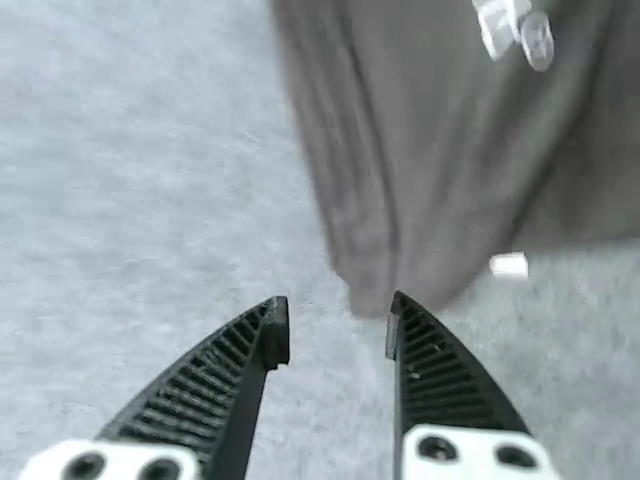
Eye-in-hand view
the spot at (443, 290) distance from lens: 21.1 cm
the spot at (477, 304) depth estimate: 20.9 cm
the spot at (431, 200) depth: 20.4 cm
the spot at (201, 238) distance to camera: 23.4 cm
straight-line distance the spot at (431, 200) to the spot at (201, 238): 11.5 cm
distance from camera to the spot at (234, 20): 20.5 cm
